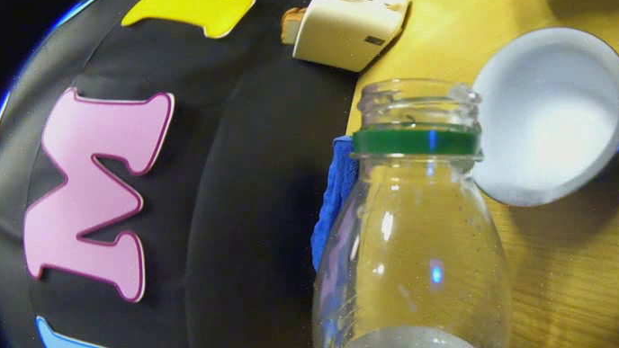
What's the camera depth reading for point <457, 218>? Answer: about 62 mm
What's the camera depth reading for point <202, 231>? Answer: about 465 mm
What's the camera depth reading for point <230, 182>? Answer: about 496 mm
